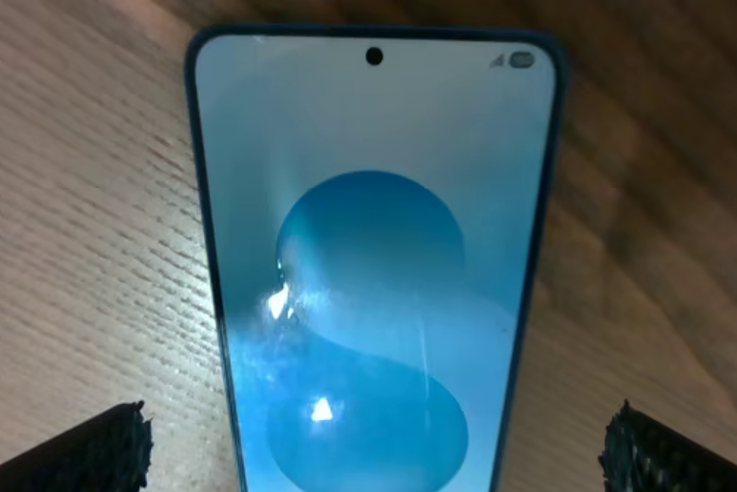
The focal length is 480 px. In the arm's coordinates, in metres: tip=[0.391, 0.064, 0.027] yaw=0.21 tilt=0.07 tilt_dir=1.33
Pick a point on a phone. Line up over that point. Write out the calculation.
Phone: at (370, 279)
Going straight down, the gripper lands at: (373, 358)
Error right in the image ≈ 0.000 m
Error up in the image ≈ 0.023 m
Image right, in the arm's axes = (cos(yaw), sin(yaw)) = (cos(0.21), sin(0.21)) = (0.978, 0.208)
Image up, in the arm's axes = (-sin(yaw), cos(yaw)) = (-0.208, 0.978)
Move = error right · image right + error up · image up = 0.000 · (0.978, 0.208) + 0.023 · (-0.208, 0.978) = (-0.005, 0.022) m
Goal = tip + move = (0.391, 0.064) + (-0.005, 0.022) = (0.386, 0.086) m
Distance to move = √((-0.005)² + 0.022²) = 0.023 m
Lined up before moving (within 0.02 m)? 0.023 ≥ 0.02, so no
